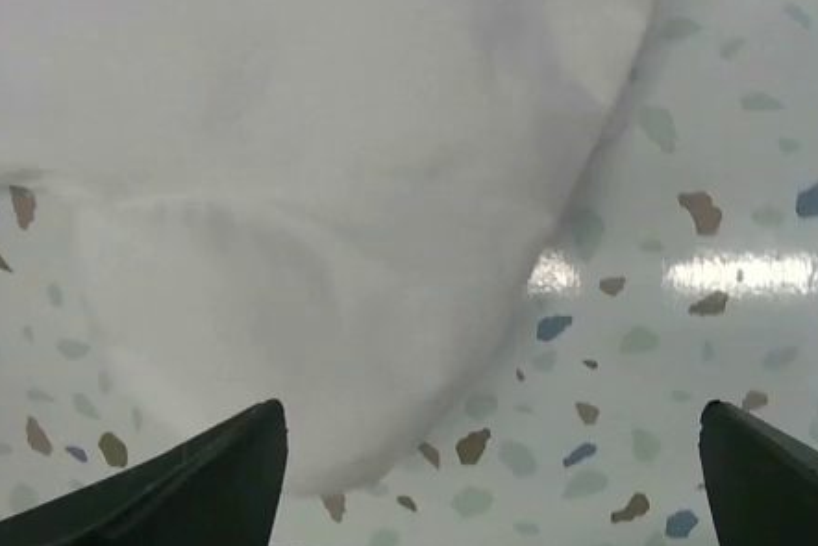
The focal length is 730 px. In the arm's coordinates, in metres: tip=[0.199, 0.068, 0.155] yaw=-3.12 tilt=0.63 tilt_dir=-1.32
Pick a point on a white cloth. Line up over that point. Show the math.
White cloth: pixel (317, 95)
Going straight down, the gripper lands at: (554, 277)
Error right in the image ~ -0.093 m
Error up in the image ~ 0.069 m
Image right, in the arm's axes = (cos(yaw), sin(yaw)) = (cos(-3.12), sin(-3.12)) = (-1.000, -0.022)
Image up, in the arm's axes = (-sin(yaw), cos(yaw)) = (0.022, -1.000)
Move = error right * image right + error up * image up = -0.093 * (-1.000, -0.022) + 0.069 * (0.022, -1.000) = (0.095, -0.067) m
Goal = tip + move = (0.199, 0.068) + (0.095, -0.067) = (0.294, 0.001) m
Distance to move = sqrt(0.095**2 + (-0.067)**2) = 0.116 m
Lined up already (within 0.02 m)? 0.116 >= 0.02, so no
